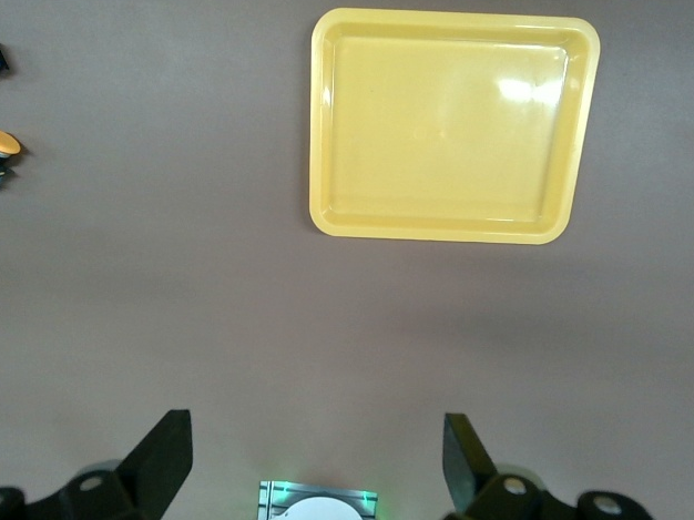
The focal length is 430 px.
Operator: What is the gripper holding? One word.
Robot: Nothing
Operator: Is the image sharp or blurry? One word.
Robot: Sharp
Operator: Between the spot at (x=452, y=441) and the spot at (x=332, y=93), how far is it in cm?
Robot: 48.3
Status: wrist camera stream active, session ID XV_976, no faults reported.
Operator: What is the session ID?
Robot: XV_976
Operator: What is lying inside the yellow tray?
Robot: Nothing, it's empty
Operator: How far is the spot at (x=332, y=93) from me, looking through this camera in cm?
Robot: 53.3
